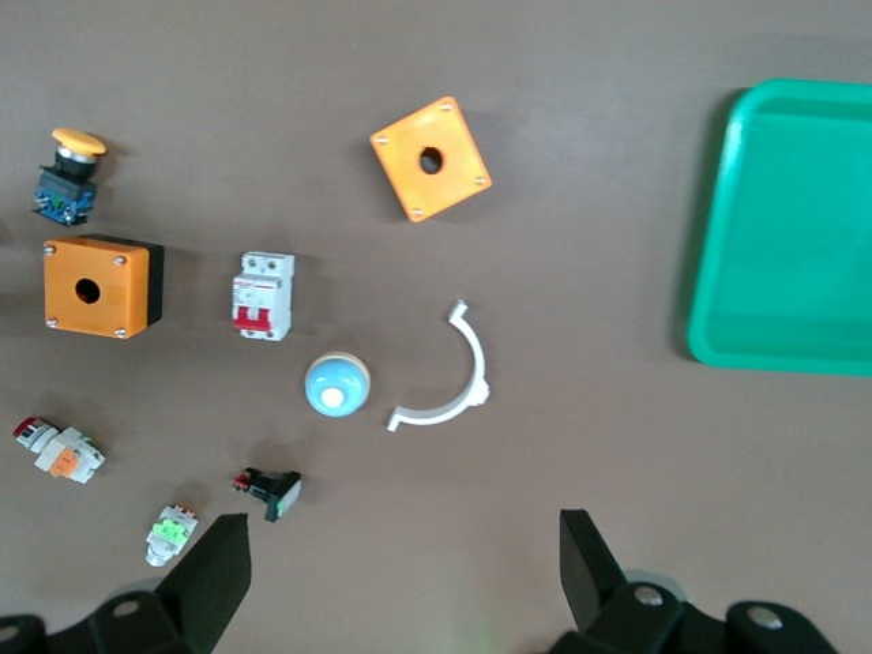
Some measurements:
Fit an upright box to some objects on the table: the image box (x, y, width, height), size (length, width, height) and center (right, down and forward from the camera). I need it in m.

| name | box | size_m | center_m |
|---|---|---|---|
| white circuit breaker | [233, 252, 63, 89] | [0.075, 0.044, 0.070] | [-0.154, -0.031, 0.484] |
| yellow push button switch | [44, 234, 120, 105] | [0.082, 0.078, 0.066] | [-0.296, -0.042, 0.481] |
| blue round button | [305, 352, 66, 65] | [0.060, 0.053, 0.040] | [-0.096, 0.055, 0.525] |
| white curved handle | [387, 300, 102, 132] | [0.150, 0.075, 0.018] | [0.018, 0.053, 0.537] |

